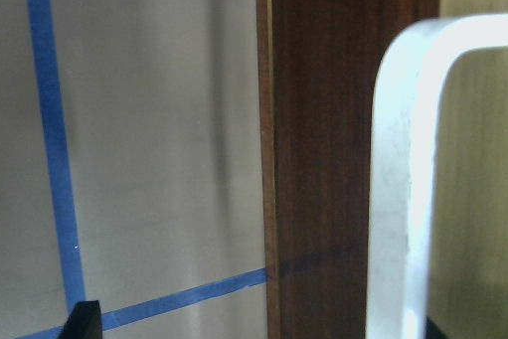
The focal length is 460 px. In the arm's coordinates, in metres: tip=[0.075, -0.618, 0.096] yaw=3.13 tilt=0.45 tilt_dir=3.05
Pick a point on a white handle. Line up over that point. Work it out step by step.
White handle: at (420, 59)
Where the gripper would land: (146, 226)
Offset right in the image ≈ 0.031 m
Offset up in the image ≈ 0.083 m
Image right, in the arm's axes = (cos(yaw), sin(yaw)) = (cos(3.13), sin(3.13)) = (-1.000, 0.012)
Image up, in the arm's axes = (-sin(yaw), cos(yaw)) = (-0.012, -1.000)
Move = offset right * image right + offset up * image up = 0.031 * (-1.000, 0.012) + 0.083 * (-0.012, -1.000) = (-0.032, -0.083) m
New position = tip + move = (0.075, -0.618) + (-0.032, -0.083) = (0.043, -0.701) m
Length of the move = sqrt((-0.032)^2 + (-0.083)^2) = 0.089 m
Lined up before the move (within 0.02 m)? 0.089 >= 0.02, so no
